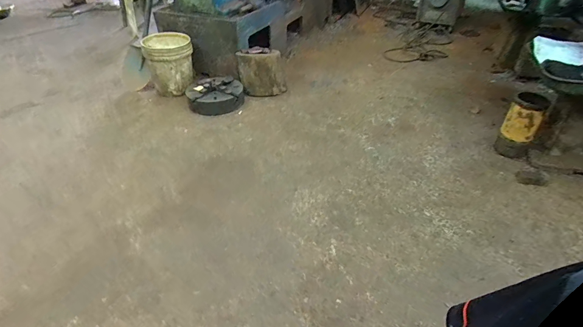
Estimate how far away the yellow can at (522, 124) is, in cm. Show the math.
Endpoints: (536, 92), (506, 157)
Physical size ≈ 34.2 cm
Apparent size = √((536 − 506)² + (157 − 92)²) = 72 px
Focal length ≈ 340 px
Distance from the camera = focal length × physical size ÷ apparent size = 340 × 34.2 ÷ 72 = 161.5 cm
